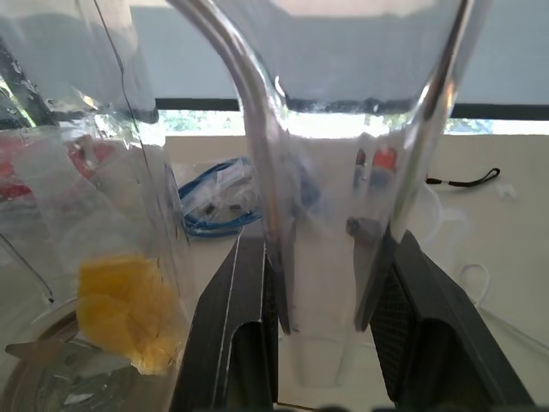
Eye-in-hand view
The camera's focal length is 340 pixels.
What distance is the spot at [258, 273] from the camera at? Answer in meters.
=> About 0.067 meters.
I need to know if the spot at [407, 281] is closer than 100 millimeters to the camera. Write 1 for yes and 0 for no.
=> 1
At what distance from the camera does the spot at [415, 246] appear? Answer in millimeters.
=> Roughly 74 millimeters from the viewpoint.
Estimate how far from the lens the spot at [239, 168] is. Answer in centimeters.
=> Estimated at 41.0 centimeters.
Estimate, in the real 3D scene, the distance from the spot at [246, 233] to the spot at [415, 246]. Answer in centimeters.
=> Looks like 3.8 centimeters.
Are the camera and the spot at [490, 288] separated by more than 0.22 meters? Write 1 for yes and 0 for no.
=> 1
